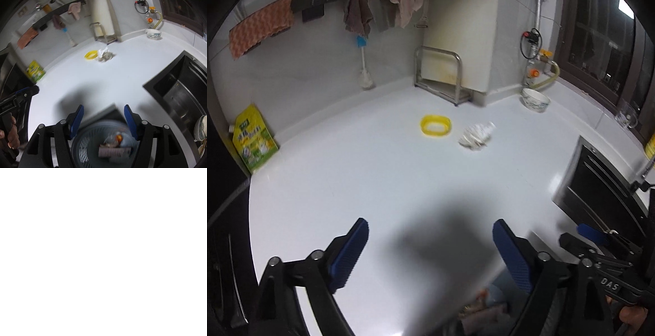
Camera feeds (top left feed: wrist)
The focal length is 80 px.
Question: How much distance separates the camera from pixel <115, 100>?
Answer: 22.1 cm

Question: How much distance separates the camera from the round bin near <103, 145>?
Answer: 35.8 cm

Question: How much distance separates the camera from pixel <115, 82>?
Answer: 25.9 cm

Question: How much distance separates the camera from pixel <104, 30>?
Answer: 39.1 cm

Question: How much distance separates the camera from pixel <90, 99>?
Answer: 24.7 cm

